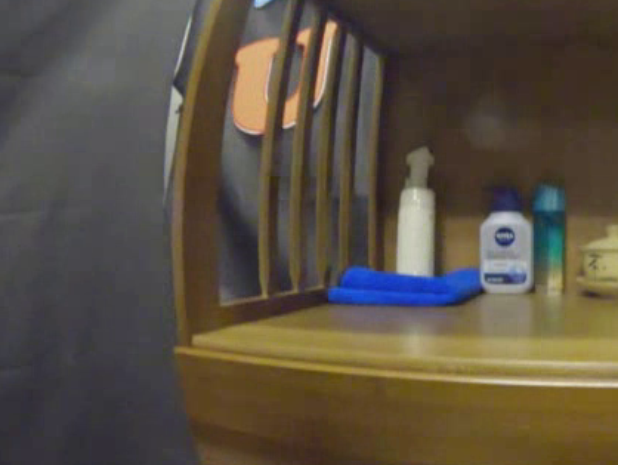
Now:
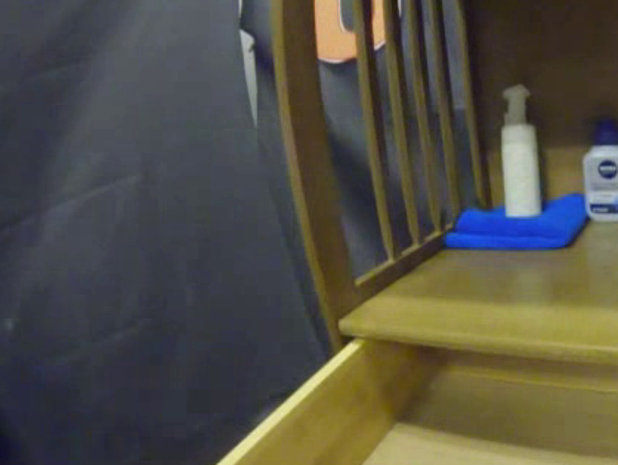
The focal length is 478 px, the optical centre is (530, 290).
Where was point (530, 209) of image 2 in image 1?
[421, 274]
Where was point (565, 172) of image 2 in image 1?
[461, 242]
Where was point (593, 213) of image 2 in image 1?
[488, 284]
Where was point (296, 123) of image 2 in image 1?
[204, 120]
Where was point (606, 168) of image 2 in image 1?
[503, 235]
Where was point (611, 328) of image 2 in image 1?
[500, 351]
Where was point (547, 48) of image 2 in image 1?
[454, 118]
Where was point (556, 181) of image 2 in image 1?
[452, 251]
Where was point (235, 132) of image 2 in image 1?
[146, 190]
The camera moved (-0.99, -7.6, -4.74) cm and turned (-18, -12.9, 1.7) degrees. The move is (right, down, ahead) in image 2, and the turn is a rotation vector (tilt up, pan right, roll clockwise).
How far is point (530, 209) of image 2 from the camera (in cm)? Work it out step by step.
In image 1: (421, 274)
Lens distortion: too large to triangulate
Estimated depth ≈ 58.2 cm
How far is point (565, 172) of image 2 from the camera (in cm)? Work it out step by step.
In image 1: (461, 242)
Lens distortion: too large to triangulate
Estimated depth ≈ 61.4 cm
